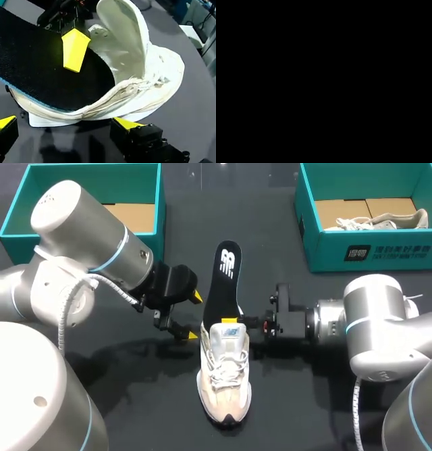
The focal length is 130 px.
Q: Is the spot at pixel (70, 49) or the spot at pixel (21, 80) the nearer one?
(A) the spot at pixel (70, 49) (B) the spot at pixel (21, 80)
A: (B) the spot at pixel (21, 80)
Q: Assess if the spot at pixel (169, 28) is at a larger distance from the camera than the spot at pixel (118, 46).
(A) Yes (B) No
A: (A) Yes
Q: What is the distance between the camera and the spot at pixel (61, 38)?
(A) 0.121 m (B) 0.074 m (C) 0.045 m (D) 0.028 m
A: (A) 0.121 m
